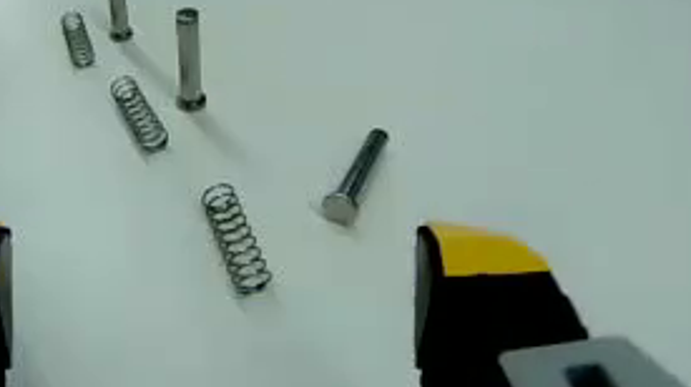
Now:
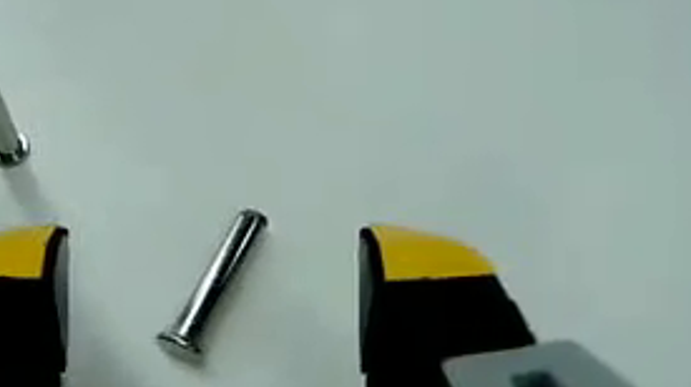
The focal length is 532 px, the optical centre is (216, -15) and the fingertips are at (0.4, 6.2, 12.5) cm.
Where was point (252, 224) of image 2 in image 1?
[382, 135]
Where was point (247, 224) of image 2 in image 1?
[379, 135]
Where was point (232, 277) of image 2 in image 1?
[373, 164]
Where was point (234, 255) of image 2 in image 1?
[373, 149]
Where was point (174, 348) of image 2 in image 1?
[336, 205]
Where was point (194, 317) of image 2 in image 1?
[350, 184]
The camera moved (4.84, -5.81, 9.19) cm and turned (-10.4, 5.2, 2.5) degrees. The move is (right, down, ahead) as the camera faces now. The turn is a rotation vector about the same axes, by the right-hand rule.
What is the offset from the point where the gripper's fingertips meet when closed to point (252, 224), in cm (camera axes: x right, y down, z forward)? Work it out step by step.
In image 1: (382, 135)
Lens distortion: significant, but it mostly cancels in the depth
Without the rotation = (382, 135) rotated by (10.4, -5.2, -2.5) degrees = (330, 27)
Parallax in y = 27 - 224 = -197 px
Pixels from centre = 27 - (-15) = 42 px
Depth = (focal length · move down - pixels from centre · move ahead) / parallax = (532 · (-5.81) - 42 · 9.19) / (-197) = (-3090.92 - 385.98) / (-197) = -3476.9 / (-197) = 17.6 cm
Right of the camera ≈ 1.3 cm
Down from the camera ≈ 8.6 cm
Offset = (right, down, depth) - fingertips = (1.3, 8.6, 17.6) - (0.4, 6.2, 12.5) = (0.9, 2.4, 5.1) cm
Is that point where the fingertips would close? no
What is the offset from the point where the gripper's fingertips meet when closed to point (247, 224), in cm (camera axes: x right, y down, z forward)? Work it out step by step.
In image 1: (379, 135)
Lens distortion: significant, but it mostly cancels in the depth
Without the rotation = (379, 135) rotated by (10.4, -5.2, -2.5) degrees = (327, 27)
Parallax in y = 27 - 224 = -197 px
Pixels from centre = 27 - (-15) = 42 px
Depth = (focal length · move down - pixels from centre · move ahead) / parallax = (532 · (-5.81) - 42 · 9.19) / (-197) = (-3090.92 - 385.98) / (-197) = -3476.9 / (-197) = 17.6 cm
Right of the camera ≈ 1.1 cm
Down from the camera ≈ 8.6 cm
Offset = (right, down, depth) - fingertips = (1.1, 8.6, 17.6) - (0.4, 6.2, 12.5) = (0.7, 2.4, 5.1) cm
Is that point where the fingertips would close? no
